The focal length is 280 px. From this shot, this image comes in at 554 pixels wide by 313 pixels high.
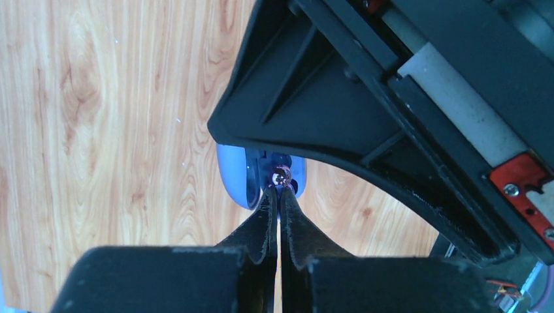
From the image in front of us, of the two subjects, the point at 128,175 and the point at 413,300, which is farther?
the point at 128,175

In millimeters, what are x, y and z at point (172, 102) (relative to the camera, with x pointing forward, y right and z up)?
(387, -150, 78)

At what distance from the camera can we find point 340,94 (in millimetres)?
94

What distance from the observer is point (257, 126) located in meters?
0.12

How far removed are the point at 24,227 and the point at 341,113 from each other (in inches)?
23.55

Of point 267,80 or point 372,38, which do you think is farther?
point 267,80

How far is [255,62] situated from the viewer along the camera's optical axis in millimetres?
113

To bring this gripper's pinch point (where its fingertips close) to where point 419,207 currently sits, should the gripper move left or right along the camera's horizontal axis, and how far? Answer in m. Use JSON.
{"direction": "right", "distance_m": 0.037}

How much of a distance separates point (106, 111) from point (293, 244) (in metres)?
0.42

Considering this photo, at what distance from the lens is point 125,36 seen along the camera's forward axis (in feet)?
1.19

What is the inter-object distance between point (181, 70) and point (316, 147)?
0.33m

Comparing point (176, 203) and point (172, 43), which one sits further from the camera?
point (176, 203)

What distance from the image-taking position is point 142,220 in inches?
17.70

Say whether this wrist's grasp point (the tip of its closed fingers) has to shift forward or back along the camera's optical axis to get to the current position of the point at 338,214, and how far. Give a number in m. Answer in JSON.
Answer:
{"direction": "forward", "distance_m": 0.276}

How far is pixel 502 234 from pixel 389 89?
4.2 cm

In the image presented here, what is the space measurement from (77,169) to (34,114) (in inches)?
3.75

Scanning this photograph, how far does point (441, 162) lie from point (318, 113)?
4.5cm

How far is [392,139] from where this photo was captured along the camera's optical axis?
0.08 m

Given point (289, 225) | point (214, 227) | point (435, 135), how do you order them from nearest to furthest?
point (435, 135), point (289, 225), point (214, 227)

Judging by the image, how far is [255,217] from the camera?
3.95 inches

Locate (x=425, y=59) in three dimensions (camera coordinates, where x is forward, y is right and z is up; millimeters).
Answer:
(60, 31, 22)

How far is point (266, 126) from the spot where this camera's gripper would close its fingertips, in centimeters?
4.6

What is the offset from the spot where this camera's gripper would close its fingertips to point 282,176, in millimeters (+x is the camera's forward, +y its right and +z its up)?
(0, 2, 8)

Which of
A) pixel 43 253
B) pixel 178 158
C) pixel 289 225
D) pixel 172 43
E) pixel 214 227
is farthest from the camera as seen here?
pixel 43 253

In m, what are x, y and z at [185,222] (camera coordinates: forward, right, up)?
(0.446, -0.153, -0.101)

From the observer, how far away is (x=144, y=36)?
36.2 cm

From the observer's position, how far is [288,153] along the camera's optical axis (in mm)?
109
